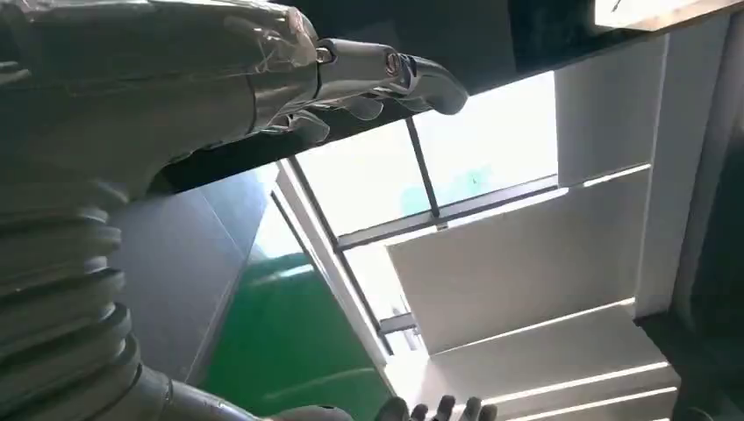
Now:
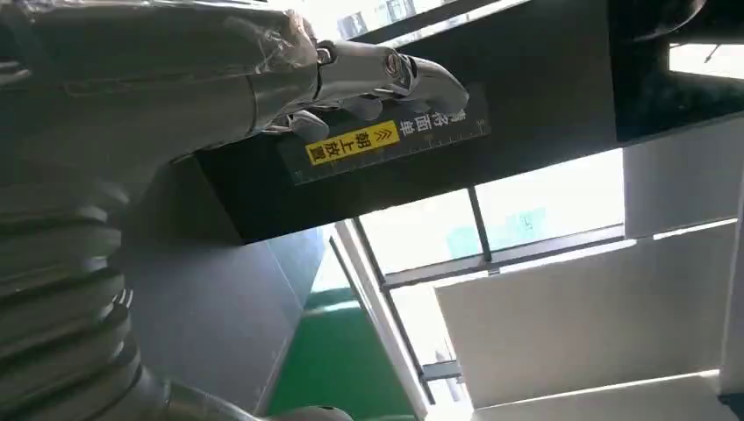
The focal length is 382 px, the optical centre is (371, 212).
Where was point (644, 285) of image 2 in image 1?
[575, 229]
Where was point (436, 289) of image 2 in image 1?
[388, 247]
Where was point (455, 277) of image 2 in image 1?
[406, 234]
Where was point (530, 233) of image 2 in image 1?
[475, 188]
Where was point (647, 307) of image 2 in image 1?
[578, 249]
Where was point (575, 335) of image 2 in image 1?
[517, 279]
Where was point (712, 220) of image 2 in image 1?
[632, 166]
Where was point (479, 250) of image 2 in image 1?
[428, 206]
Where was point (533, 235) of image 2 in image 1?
[478, 189]
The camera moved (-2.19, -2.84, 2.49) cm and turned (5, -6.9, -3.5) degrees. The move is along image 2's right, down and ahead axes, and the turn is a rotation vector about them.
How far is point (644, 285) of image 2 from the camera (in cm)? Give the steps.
In image 1: (575, 229)
Lens distortion: small
Corrected for the turn = (575, 229) rotated by (-5, 6.9, 3.5) degrees = (638, 280)
Disparity in x = 638 - 644 = -6 px, too small to triangulate
Depth by eye ≈ 232.6 cm
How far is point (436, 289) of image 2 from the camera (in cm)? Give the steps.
In image 1: (388, 247)
Lens distortion: small
Corrected for the turn = (388, 247) rotated by (-5, 6.9, 3.5) degrees = (432, 284)
Disparity in y = 284 - 289 = -5 px, too small to triangulate
Depth by eye ≈ 239.3 cm
